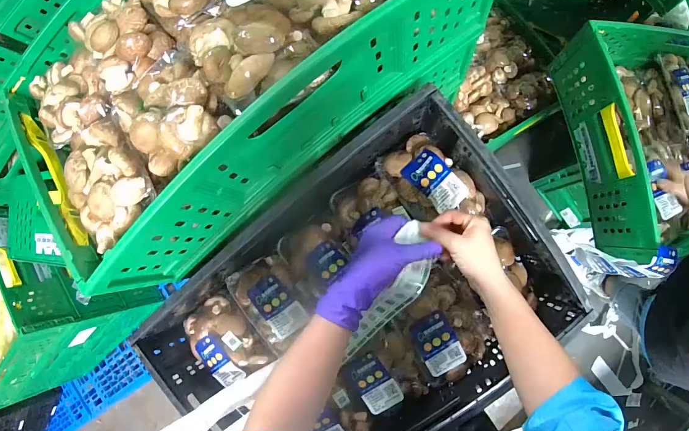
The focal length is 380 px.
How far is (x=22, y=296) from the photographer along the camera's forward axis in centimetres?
62.0

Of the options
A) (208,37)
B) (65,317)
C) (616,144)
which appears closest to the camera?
(208,37)

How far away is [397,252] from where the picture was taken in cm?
42.3

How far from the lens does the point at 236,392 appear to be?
1.781 feet

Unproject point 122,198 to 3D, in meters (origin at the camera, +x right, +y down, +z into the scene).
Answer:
(-0.225, -0.024, 0.341)

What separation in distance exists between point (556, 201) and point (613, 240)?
48.4 cm

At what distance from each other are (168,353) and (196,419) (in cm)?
13.6

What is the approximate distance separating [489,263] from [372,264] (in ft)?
0.438

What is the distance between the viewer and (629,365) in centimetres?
88.1

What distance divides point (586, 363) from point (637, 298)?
1.119ft

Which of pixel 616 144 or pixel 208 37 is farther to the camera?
pixel 616 144

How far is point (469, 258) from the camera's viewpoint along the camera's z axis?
412 millimetres

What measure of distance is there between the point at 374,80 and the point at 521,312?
30.6cm

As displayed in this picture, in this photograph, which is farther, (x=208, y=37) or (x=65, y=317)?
(x=65, y=317)

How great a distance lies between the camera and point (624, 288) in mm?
826

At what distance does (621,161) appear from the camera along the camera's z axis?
0.469 metres

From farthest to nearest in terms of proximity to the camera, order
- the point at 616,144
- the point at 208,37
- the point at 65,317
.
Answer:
the point at 65,317
the point at 616,144
the point at 208,37

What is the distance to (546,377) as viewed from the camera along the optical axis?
345 millimetres

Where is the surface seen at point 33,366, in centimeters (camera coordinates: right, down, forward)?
(-86.0, 39.1, 72.6)

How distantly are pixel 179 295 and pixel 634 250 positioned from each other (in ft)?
2.289

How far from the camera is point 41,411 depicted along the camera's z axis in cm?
110.8

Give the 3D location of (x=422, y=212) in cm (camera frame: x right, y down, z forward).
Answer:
(11.6, -0.6, 55.7)
